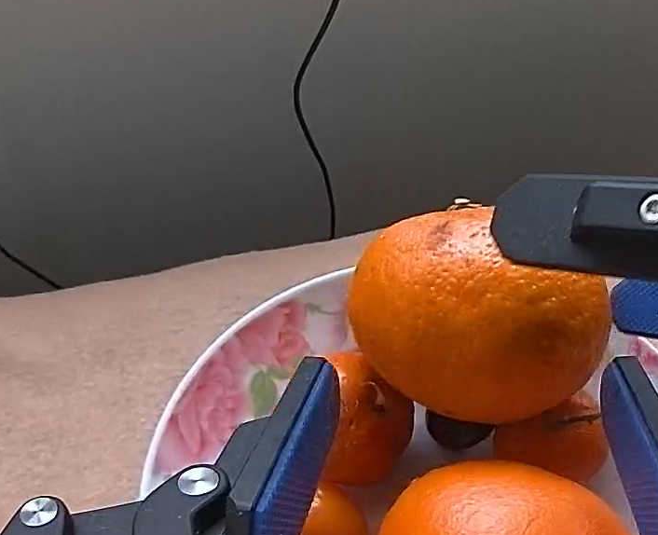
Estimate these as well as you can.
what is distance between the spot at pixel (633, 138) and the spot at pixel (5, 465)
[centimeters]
51.3 centimeters
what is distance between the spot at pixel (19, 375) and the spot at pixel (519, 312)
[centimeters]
19.5 centimeters
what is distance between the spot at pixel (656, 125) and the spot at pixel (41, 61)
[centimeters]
49.3 centimeters
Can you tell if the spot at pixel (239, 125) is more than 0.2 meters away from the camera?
yes
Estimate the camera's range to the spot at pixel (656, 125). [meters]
0.446 meters
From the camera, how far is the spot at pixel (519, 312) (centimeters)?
12.6 centimeters
